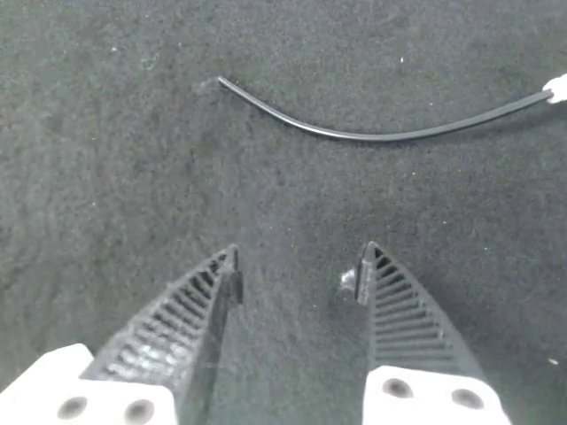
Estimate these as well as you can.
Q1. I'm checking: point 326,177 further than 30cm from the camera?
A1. No

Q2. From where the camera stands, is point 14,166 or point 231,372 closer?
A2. Point 231,372

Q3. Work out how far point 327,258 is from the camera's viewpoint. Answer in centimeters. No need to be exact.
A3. 15cm

